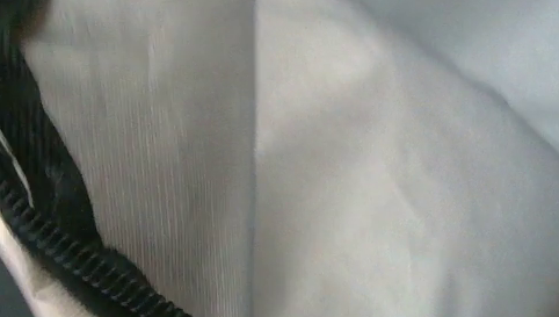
Could you work out the distance between the spot at (275, 57) and the spot at (346, 84)?
a. 36 mm
b. 19 mm
c. 69 mm
d. 130 mm
=> a
Compute the norm of the vector from the spot at (318, 150) to the spot at (305, 115).
a. 60 mm
b. 17 mm
c. 111 mm
d. 32 mm
=> b
What depth would a depth sensor at the camera report for the spot at (305, 115)?
a. 166 mm
b. 115 mm
c. 347 mm
d. 240 mm
=> d
At what distance from the camera does the spot at (269, 77) appear?
a. 243 mm
b. 68 mm
c. 459 mm
d. 128 mm
=> a
Say the depth of the spot at (318, 150).
a. 239 mm
b. 134 mm
=> a
So how far away from us is the spot at (293, 87) in this picture?
a. 241 mm
b. 647 mm
c. 395 mm
=> a
